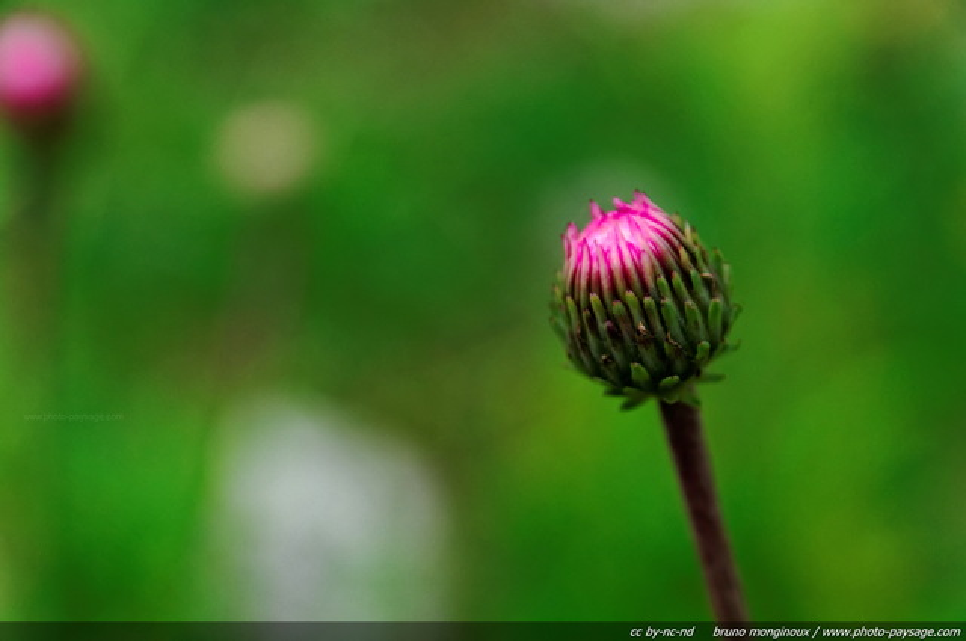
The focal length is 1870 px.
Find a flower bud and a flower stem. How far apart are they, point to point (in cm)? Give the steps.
Flower bud: at (642, 302), depth ≈ 18.7 cm
Flower stem: at (704, 510), depth ≈ 18.8 cm
Gap in the image plane ≈ 2.2 cm
Depth gap = 18.8 - 18.7 = 0.1 cm
Total distance = √(gap in the image plane² + depth gap²) = √(2.2² + 0.1²) = 2.2 cm
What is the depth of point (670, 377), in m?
0.185
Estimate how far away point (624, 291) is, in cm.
18.7
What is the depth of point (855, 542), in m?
0.282
